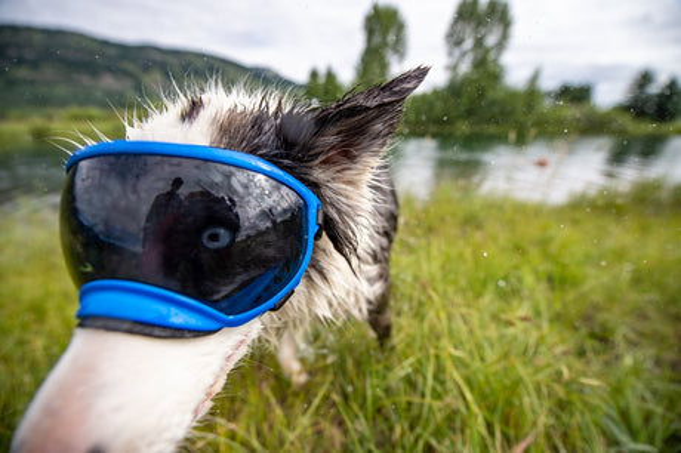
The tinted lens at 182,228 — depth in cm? 18.1 centimeters
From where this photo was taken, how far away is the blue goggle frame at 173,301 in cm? 17.5 centimeters
